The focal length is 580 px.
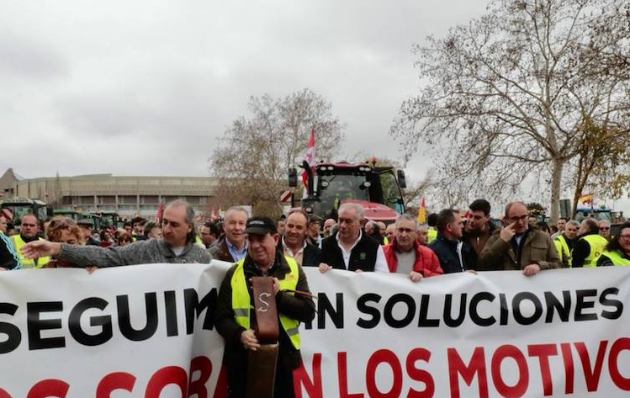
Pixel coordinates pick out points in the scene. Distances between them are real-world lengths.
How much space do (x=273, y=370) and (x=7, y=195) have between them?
30059mm

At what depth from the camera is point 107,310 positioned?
341cm

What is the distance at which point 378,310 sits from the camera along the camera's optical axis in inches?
176

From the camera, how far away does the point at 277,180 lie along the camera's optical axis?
164 feet

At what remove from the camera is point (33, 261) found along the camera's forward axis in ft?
18.0

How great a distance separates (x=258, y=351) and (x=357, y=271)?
1.50 meters

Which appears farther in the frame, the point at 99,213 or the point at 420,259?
the point at 99,213

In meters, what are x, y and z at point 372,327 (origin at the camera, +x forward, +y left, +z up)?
(4.43, -0.43, -1.00)

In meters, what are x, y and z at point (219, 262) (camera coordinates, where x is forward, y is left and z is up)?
(3.79, 0.64, -0.43)

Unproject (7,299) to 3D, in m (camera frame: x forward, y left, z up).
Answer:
(3.21, 1.82, -0.59)

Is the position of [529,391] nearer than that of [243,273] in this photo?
No

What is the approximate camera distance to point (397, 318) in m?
4.50

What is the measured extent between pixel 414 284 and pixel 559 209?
83.2ft

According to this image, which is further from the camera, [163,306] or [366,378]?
[366,378]

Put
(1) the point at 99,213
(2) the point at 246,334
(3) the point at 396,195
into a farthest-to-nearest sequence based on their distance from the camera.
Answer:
(1) the point at 99,213, (3) the point at 396,195, (2) the point at 246,334

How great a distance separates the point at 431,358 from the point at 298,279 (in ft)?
5.17

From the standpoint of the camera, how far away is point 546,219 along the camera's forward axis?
93.0 feet

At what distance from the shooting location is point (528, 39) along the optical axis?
2647cm

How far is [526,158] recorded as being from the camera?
26.2m

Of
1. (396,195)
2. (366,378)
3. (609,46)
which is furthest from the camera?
(609,46)

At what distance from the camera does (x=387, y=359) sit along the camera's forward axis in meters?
4.41

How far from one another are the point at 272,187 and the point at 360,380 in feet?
152

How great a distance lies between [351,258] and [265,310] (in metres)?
2.23
